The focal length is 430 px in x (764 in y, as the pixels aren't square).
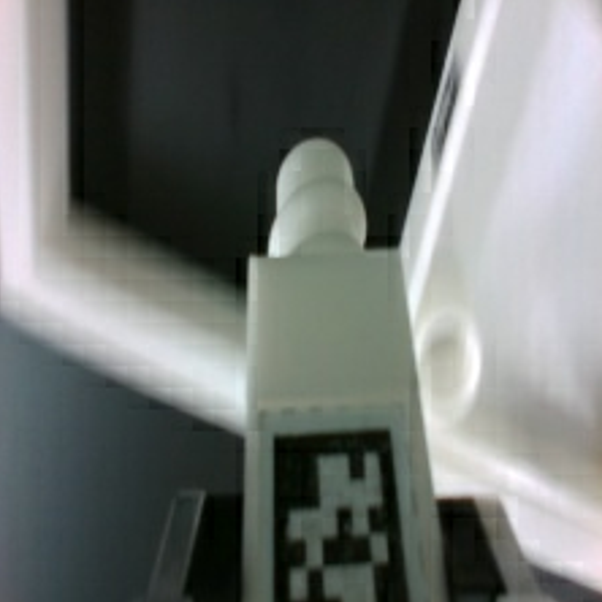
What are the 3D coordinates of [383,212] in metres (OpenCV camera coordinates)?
(0.043, -0.025, 0.219)

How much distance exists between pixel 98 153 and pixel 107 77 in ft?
0.081

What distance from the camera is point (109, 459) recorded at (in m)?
0.290

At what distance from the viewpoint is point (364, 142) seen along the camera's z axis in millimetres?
210

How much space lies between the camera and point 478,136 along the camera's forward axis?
203 mm

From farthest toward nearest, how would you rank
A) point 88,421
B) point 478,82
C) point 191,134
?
point 88,421 > point 191,134 > point 478,82

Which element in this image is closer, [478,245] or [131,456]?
[478,245]

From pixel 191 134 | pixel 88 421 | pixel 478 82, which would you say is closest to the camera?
pixel 478 82

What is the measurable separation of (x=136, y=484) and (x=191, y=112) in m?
0.155

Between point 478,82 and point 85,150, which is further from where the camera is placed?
point 85,150

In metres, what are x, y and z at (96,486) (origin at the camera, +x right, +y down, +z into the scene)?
(-0.141, 0.072, 0.299)

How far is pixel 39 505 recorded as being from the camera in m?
0.312

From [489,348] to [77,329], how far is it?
0.239m

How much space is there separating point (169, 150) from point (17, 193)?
0.091 meters

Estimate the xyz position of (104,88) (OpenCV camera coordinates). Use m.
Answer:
(-0.099, -0.061, 0.218)

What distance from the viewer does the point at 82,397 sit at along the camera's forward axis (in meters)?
0.277

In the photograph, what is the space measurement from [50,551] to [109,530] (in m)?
0.056

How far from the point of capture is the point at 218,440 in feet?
0.897

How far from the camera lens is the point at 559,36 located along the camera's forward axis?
7.33 inches

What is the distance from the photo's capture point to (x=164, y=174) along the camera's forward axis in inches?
8.97

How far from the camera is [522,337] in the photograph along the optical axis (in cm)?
22.9

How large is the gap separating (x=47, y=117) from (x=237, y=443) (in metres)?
0.147

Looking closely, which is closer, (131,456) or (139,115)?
(139,115)
